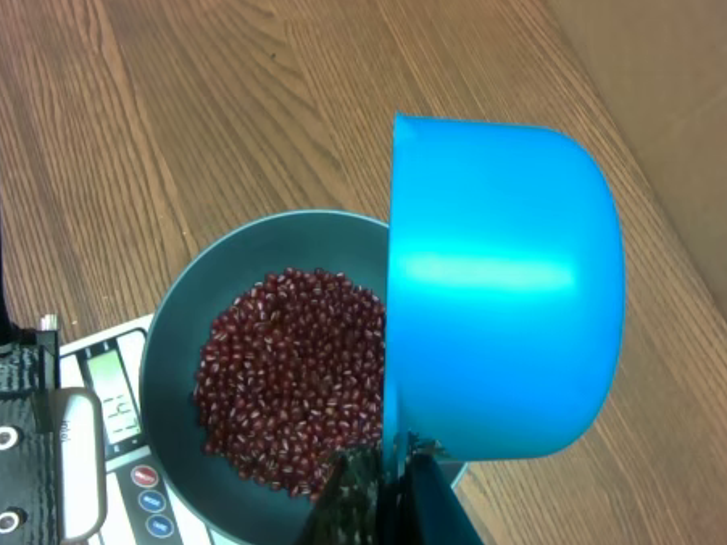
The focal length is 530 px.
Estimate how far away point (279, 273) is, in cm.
30.9
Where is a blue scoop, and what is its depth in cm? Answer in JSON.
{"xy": [505, 411], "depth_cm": 9.9}
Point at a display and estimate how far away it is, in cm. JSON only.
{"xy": [110, 382], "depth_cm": 30.8}
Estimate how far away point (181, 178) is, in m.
0.371
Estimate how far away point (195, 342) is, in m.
0.283
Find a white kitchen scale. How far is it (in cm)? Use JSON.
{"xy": [153, 540], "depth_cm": 29.0}
